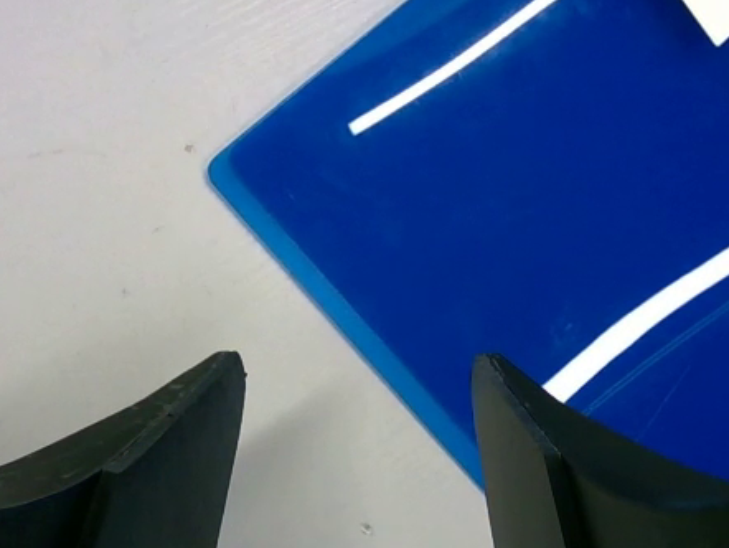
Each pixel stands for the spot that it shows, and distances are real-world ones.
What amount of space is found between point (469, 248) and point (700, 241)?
10.0cm

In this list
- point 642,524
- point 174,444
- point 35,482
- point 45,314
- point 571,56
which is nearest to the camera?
point 642,524

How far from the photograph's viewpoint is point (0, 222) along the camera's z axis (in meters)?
0.215

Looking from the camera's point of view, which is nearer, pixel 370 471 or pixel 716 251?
pixel 370 471

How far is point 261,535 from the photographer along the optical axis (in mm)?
227

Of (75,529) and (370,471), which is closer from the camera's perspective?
(75,529)

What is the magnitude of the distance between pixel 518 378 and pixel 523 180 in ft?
0.463

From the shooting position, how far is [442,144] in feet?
0.795

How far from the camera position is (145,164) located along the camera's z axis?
0.225 meters

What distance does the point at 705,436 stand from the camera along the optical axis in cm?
26.0

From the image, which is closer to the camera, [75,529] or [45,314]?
[75,529]

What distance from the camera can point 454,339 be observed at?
241mm

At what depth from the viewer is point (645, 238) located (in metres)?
0.257

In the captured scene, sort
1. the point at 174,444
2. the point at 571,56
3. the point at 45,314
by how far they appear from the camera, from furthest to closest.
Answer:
the point at 571,56, the point at 45,314, the point at 174,444

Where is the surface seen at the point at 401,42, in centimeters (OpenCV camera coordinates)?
(1.4, -8.6, 24.1)

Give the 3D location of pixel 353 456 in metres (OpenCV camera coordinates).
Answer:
(-0.004, 0.067, 0.234)

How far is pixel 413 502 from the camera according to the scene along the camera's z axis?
23.7 cm

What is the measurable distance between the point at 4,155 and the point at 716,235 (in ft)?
0.887

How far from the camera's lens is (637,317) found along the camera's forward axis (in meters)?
0.255

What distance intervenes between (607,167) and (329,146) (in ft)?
0.364

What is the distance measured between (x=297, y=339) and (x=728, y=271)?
0.591 ft

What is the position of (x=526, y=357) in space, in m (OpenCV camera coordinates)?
(0.063, 0.032, 0.247)

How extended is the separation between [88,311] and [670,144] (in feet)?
0.757
